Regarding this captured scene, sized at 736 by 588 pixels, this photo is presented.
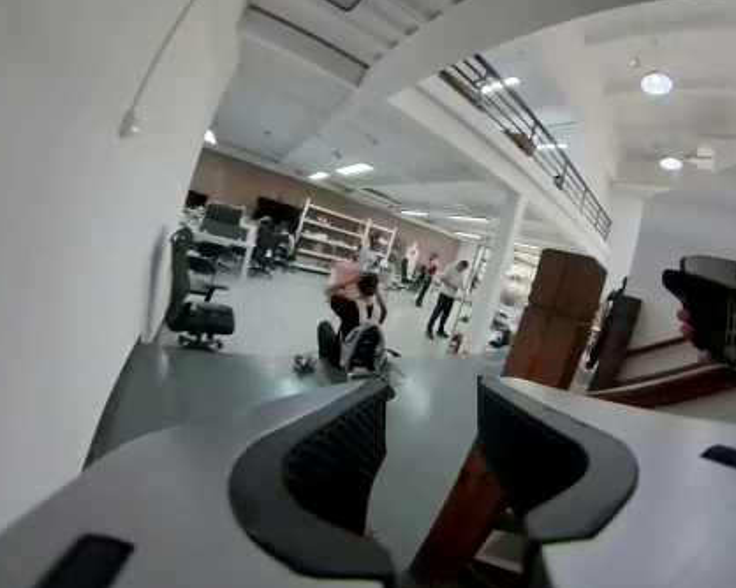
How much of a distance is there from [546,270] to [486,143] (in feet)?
8.742

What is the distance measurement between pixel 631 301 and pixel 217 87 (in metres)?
3.692

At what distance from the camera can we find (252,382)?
6.177 ft

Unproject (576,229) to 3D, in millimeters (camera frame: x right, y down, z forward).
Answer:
(3923, -1129, 3939)

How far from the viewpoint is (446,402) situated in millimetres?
2221

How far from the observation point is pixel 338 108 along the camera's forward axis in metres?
2.705

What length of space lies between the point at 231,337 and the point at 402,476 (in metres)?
2.352

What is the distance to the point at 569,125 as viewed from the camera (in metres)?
3.986

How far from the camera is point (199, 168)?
535.5 centimetres

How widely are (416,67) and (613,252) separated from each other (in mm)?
7068

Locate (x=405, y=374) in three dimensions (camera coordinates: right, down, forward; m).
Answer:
(0.355, 0.801, 2.620)

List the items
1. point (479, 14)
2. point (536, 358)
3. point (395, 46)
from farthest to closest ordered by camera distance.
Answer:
point (395, 46) > point (479, 14) > point (536, 358)

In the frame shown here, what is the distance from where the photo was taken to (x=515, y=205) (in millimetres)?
3061

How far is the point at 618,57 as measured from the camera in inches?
85.02

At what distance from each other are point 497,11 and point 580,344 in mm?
1493

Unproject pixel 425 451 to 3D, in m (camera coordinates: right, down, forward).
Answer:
(0.320, 1.011, 1.583)

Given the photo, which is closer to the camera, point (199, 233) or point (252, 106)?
point (252, 106)

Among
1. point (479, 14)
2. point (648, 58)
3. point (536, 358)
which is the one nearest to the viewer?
point (536, 358)

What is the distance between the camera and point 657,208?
3.421 ft

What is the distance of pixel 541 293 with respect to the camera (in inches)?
22.20

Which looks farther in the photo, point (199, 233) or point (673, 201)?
point (199, 233)

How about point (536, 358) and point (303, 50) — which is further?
point (303, 50)

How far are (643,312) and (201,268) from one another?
3838 mm
